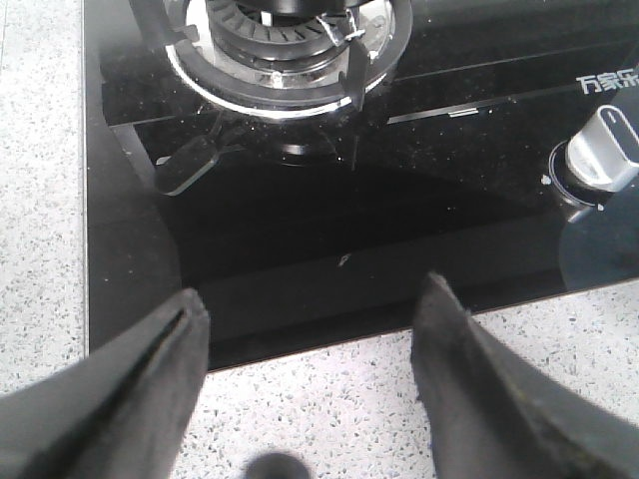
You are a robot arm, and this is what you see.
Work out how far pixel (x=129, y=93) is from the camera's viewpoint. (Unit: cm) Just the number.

34.5

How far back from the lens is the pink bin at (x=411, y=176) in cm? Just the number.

not in frame

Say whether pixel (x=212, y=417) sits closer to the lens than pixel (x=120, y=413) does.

no

